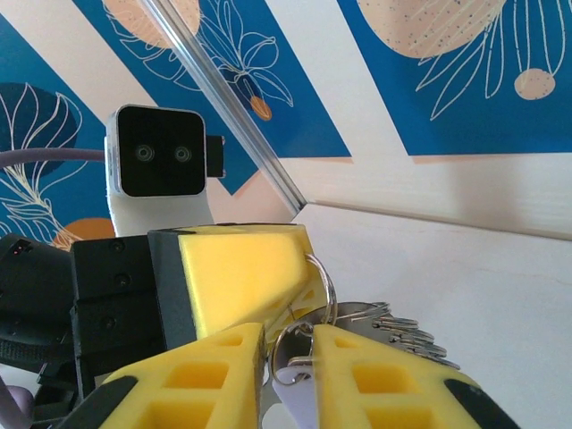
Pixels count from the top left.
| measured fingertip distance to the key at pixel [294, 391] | 0.8 inches |
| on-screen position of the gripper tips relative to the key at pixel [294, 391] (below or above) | above |
